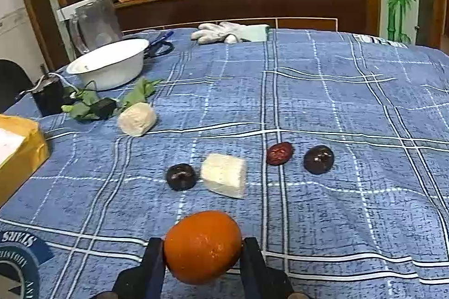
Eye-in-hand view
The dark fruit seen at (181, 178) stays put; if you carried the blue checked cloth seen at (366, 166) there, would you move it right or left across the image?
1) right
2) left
2) left
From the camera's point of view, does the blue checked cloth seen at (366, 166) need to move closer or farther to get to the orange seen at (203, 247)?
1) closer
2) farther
1) closer
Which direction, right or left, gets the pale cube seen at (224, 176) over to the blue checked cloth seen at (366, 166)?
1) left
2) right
2) right
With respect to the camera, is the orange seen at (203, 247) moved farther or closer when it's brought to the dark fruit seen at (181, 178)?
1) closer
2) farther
2) farther
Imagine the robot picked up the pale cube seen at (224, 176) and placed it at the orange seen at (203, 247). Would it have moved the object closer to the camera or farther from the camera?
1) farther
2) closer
2) closer
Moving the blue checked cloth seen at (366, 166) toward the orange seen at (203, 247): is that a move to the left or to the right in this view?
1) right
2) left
2) left
